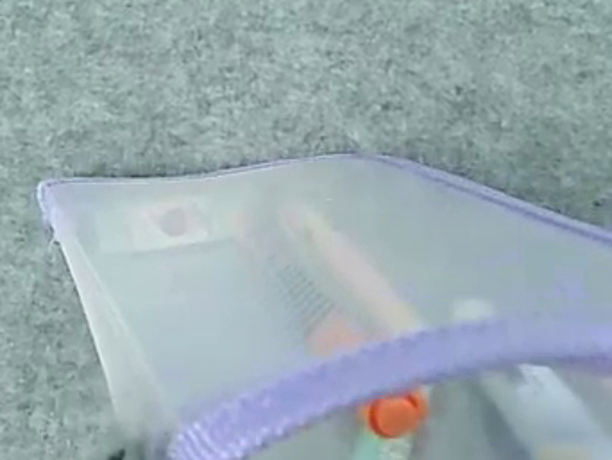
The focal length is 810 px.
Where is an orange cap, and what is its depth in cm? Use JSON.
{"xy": [391, 416], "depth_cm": 29.0}
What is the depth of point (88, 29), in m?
0.32
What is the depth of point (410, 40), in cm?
32.3
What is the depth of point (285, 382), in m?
0.11
